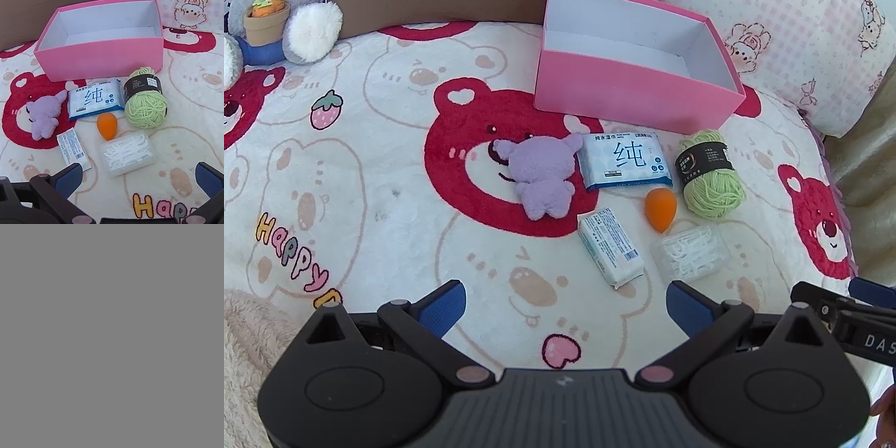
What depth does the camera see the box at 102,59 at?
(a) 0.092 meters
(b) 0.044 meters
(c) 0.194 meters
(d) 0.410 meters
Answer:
d
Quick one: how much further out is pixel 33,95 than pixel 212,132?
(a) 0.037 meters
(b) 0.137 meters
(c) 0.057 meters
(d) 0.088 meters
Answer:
b
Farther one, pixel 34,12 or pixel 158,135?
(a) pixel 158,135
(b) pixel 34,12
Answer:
b
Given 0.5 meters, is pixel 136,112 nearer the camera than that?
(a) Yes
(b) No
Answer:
a
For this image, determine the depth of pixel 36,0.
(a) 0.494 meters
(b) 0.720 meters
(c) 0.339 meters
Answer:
a
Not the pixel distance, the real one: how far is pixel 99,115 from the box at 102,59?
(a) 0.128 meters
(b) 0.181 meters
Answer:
a
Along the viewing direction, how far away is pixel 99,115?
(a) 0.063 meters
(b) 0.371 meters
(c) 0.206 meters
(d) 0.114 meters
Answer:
b
